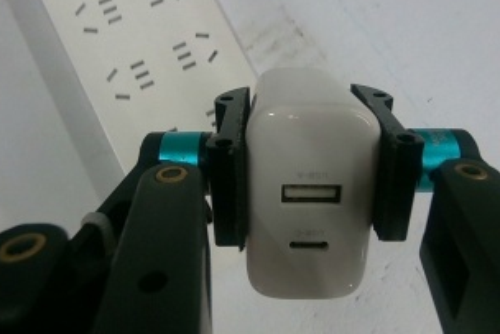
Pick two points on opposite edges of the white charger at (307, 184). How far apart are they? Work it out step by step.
Real size ≈ 3.2 cm
Opposite edges: (249, 184), (374, 184)
Size in pixels = 374 - 249 = 125 px
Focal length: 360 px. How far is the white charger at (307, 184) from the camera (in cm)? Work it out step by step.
Depth = focal length * real size / size in pixels = 360 * 3.2 / 125 = 9.2 cm
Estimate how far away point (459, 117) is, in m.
0.24
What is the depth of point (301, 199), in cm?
9.2
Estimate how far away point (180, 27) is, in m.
0.20
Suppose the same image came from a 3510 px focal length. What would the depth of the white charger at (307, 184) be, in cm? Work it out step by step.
Depth = focal length * real size / size in pixels = 3510 * 3.2 / 125 = 89.9 cm
